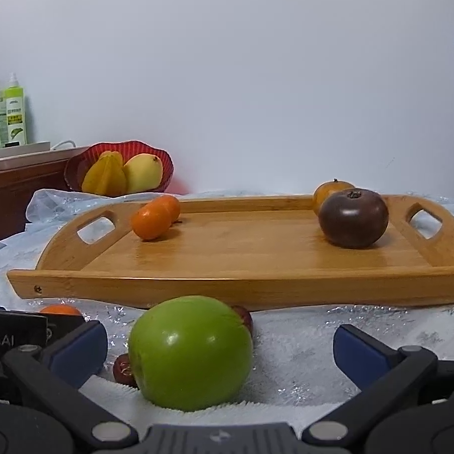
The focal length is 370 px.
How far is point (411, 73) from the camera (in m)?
0.671
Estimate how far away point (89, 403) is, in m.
0.066
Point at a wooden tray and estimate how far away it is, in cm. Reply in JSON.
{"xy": [254, 251], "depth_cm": 33.0}
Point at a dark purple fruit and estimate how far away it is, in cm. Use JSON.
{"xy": [354, 218], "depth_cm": 30.3}
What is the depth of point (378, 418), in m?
0.062
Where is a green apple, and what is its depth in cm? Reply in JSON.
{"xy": [191, 348], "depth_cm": 15.0}
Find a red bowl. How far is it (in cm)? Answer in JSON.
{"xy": [77, 166], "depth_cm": 70.7}
